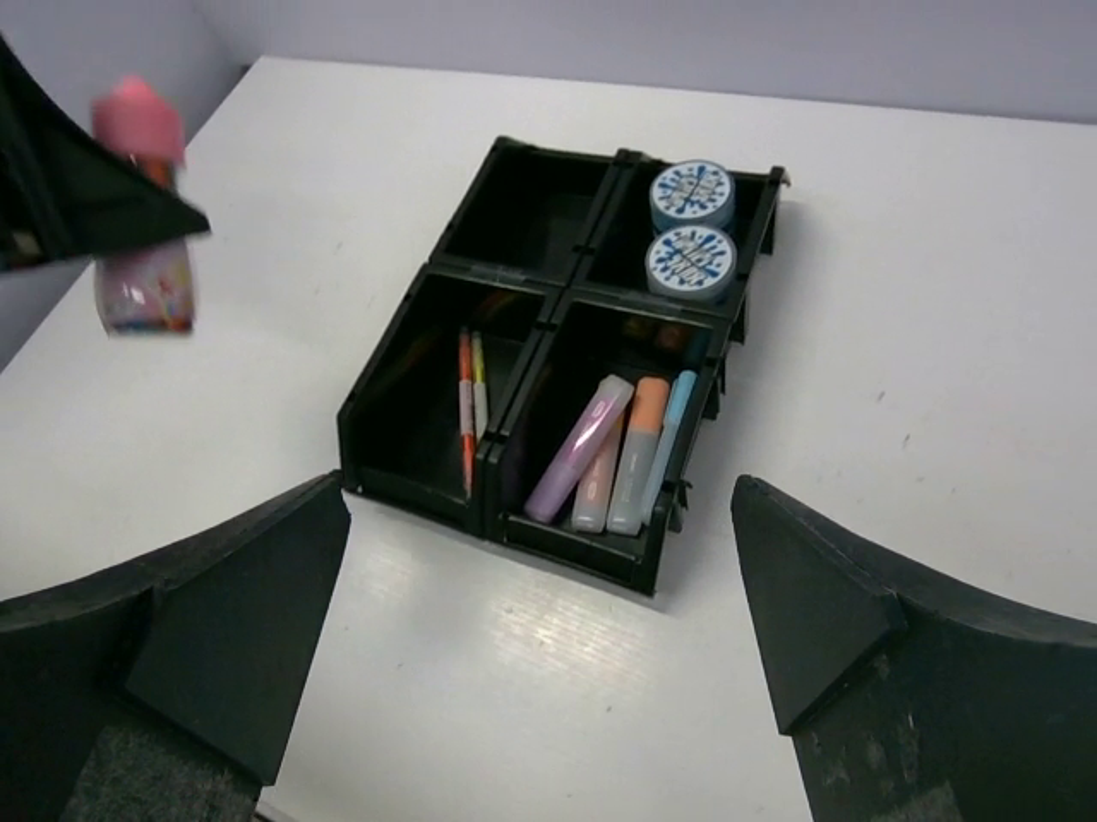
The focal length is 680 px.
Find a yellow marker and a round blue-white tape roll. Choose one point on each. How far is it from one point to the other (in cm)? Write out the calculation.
Yellow marker: pixel (477, 341), depth ≈ 56.0 cm
Round blue-white tape roll: pixel (691, 257), depth ≈ 47.7 cm
Difference across the image ≈ 17.0 cm
Depth difference = 56.0 − 47.7 = 8.3 cm
Straight-line distance = √(difference across the image² + depth difference²) = √(17.0² + 8.3²) = 18.9 cm
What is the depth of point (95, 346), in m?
0.667
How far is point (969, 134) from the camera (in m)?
0.572
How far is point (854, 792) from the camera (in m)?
0.088
